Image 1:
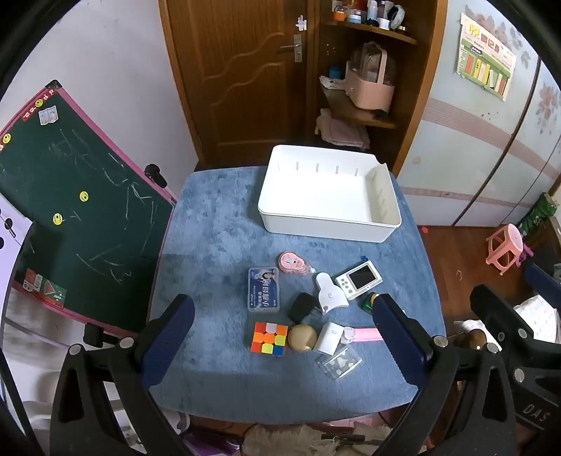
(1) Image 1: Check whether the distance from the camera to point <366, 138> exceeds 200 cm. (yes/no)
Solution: No.
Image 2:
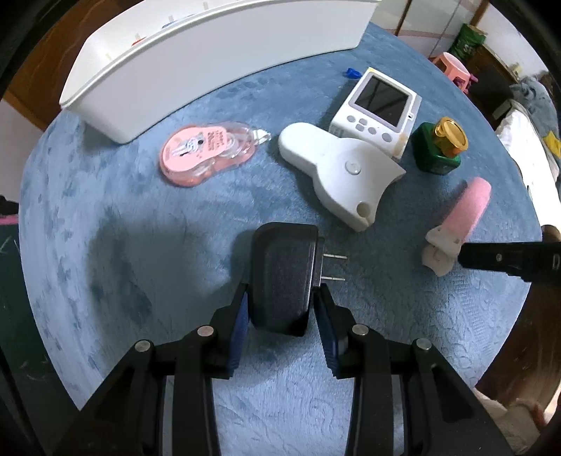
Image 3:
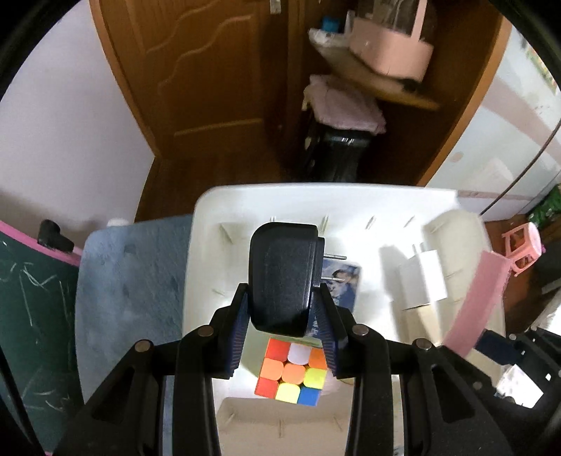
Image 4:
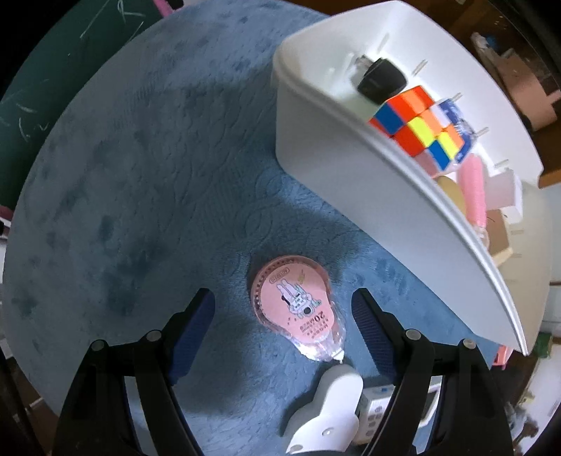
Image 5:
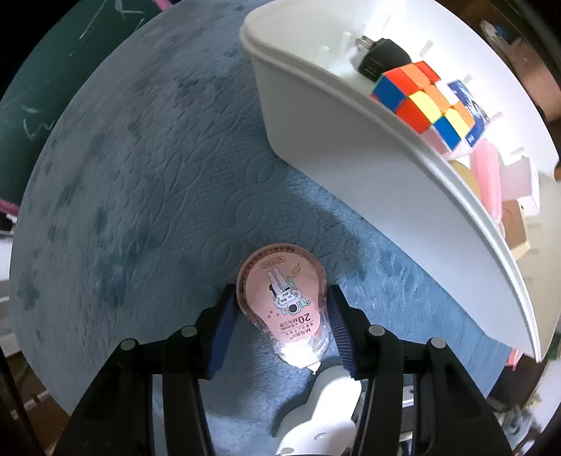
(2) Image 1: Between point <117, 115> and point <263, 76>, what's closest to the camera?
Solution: point <117, 115>
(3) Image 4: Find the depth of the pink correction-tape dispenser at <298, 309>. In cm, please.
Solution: 11.2
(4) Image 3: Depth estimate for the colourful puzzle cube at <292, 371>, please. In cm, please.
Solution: 14.5
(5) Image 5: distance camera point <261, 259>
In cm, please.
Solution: 9.9
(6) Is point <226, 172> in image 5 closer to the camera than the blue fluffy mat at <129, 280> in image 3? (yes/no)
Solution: Yes.
